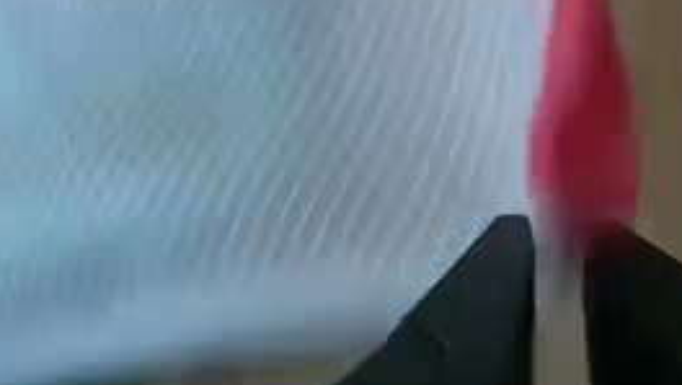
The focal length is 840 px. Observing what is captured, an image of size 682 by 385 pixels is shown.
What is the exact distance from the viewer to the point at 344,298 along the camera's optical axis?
0.675 feet

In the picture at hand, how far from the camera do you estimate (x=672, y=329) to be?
72mm

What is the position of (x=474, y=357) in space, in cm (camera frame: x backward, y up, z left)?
(-6.8, -1.3, -1.1)

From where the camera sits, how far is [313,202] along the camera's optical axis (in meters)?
0.214

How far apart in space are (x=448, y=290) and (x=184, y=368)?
0.493 ft

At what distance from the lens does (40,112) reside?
0.238m

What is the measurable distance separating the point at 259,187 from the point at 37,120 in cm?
6.5

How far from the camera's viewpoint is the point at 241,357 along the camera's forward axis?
0.218 meters

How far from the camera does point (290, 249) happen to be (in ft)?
0.699

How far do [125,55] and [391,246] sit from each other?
0.092 metres

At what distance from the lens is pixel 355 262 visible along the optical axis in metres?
0.207

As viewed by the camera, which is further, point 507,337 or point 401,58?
point 401,58

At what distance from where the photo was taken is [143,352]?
0.217 m

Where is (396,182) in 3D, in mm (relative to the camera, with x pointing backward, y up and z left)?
(-209, 3, -14)

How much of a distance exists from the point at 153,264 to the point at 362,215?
54 mm

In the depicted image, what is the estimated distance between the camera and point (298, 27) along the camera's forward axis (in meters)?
0.227

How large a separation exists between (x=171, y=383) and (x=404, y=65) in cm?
9.9

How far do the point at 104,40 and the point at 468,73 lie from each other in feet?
0.333

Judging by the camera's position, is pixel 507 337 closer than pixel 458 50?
Yes

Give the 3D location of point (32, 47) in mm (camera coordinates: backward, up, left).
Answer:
(-243, 40, 84)

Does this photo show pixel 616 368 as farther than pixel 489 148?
No
